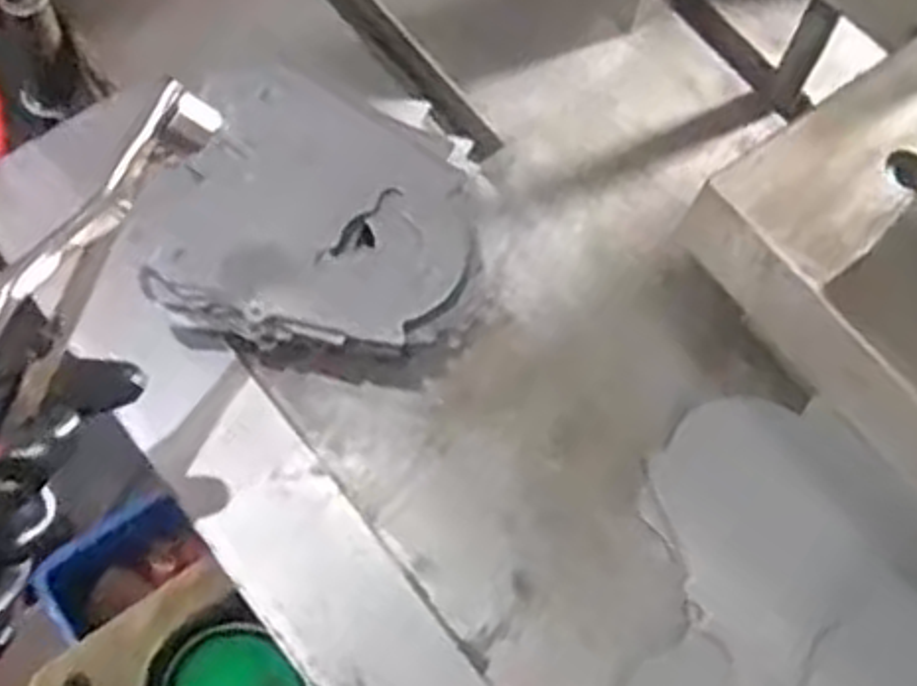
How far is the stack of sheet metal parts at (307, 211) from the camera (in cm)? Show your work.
Edges: (132, 211), (488, 211)
Actual size ~ 17.7 cm
Apparent size = 488 - 132 = 356 px
Focal length ~ 1260 px
Distance = focal length * actual size / apparent size = 1260 * 17.7 / 356 = 62.6 cm
